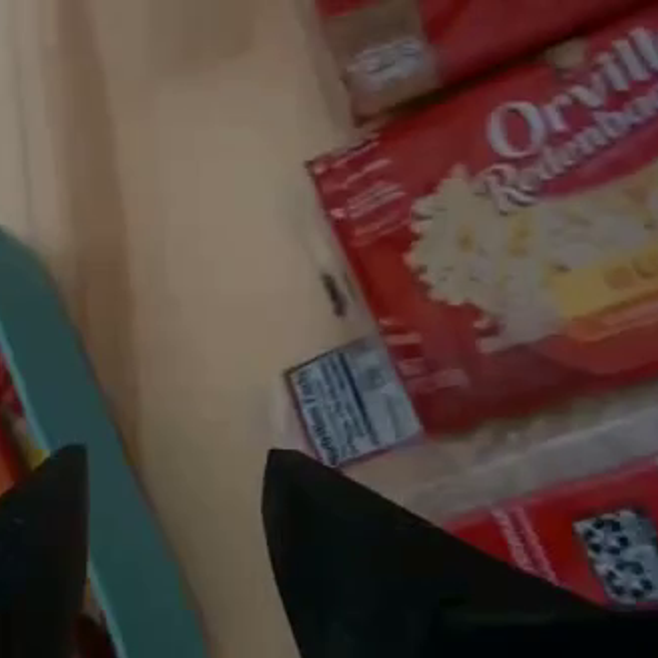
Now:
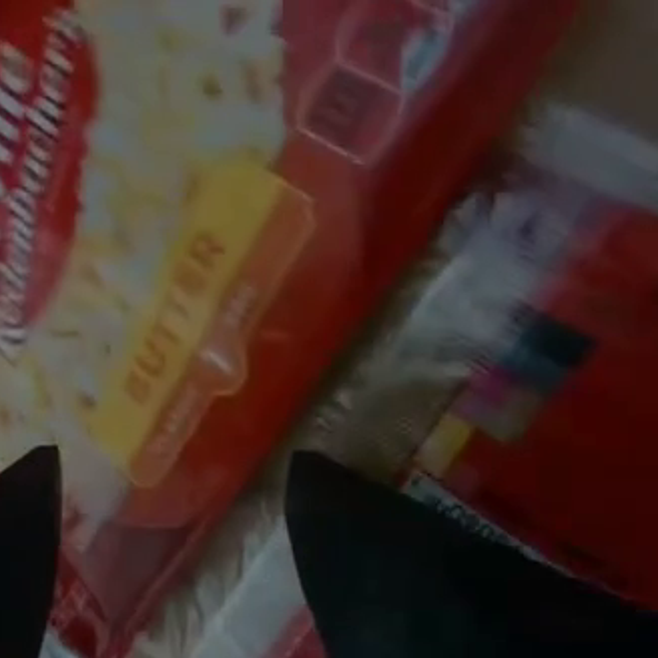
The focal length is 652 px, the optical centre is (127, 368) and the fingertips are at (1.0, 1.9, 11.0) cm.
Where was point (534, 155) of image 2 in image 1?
out of view
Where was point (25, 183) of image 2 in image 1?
[625, 112]
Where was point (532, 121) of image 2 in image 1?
out of view
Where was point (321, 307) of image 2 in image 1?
out of view
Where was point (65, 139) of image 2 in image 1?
out of view
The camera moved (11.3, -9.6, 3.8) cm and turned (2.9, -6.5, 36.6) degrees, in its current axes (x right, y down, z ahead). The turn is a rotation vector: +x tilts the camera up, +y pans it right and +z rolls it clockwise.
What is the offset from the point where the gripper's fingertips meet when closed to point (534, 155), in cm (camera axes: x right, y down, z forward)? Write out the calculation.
In image 1: out of view, so can't triangulate
Depth ~ 9.6 cm
Right of the camera = (x - centre x) * depth / focal length = (534 - 127) * 9.6 / 652 = 6.0 cm
Down from the camera = (y - centre y) * depth / focal length = (155 - 368) * 9.6 / 652 = -3.1 cm
From the fingertips = (right, down, depth) - fingertips = (6.0, -3.1, 9.6) - (1.0, 1.9, 11.0) = (5.0, -5.0, -1.4) cm
Would closing now pinch that exact spot? no
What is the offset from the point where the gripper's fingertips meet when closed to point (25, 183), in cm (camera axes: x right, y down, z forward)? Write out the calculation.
In image 1: (625, 112)
Lens distortion: small
With the camera's turn undone = (625, 112) rotated by (-2.9, 6.5, -36.6) degrees = (466, -150)
Disparity in x = 466 - 25 = 441 px
Pixels from centre = 466 - 127 = 339 px
Depth = (focal length * move right - pixels from centre * move ahead) / disparity = (652 * 11.3 - 339 * 3.8) / 441 = (7367.6 - 1288.2) / 441 = 6079.4 / 441 = 13.8 cm
Right of the camera = (x - centre x) * depth / focal length = (25 - 127) * 13.8 / 652 = -2.2 cm
Down from the camera = (y - centre y) * depth / focal length = (183 - 368) * 13.8 / 652 = -3.9 cm
From the fingertips = (right, down, depth) - fingertips = (-2.2, -3.9, 13.8) - (1.0, 1.9, 11.0) = (-3.2, -5.8, 2.8) cm
Would closing now pinch that exact spot? no
